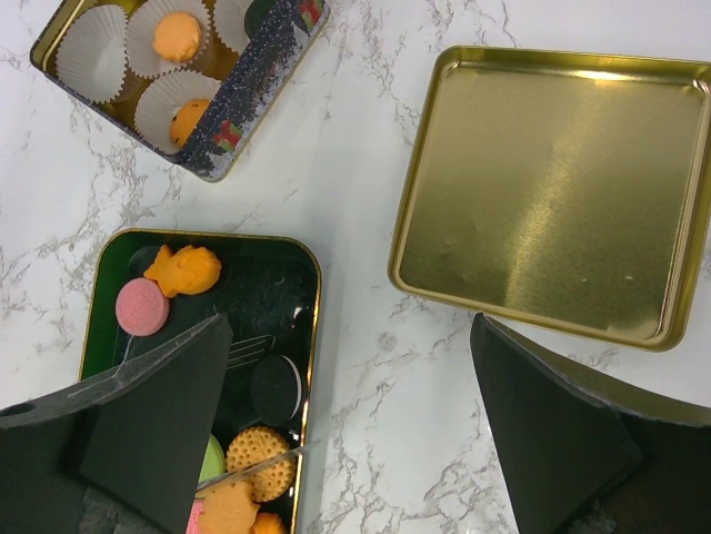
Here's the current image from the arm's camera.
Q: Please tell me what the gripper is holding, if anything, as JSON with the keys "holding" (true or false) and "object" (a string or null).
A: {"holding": false, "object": null}
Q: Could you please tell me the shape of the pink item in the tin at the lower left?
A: The pink item is round.
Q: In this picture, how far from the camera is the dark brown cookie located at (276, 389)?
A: 28.1 cm
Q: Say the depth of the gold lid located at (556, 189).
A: 27.7 cm
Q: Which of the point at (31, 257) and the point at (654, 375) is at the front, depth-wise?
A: the point at (654, 375)
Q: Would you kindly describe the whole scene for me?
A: Two open tins holding cookie-like items and an empty gold tray or lid rest on a white, marble-patterned surface. The tin at the upper left contains white paper cups, some with orange items in them, while the one at the lower left has a dark green interior with pieces in several colours. Two dark gripper fingers reach in from the lower part of the view, partly covering the lower-left tin.
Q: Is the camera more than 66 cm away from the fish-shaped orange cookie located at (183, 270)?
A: no
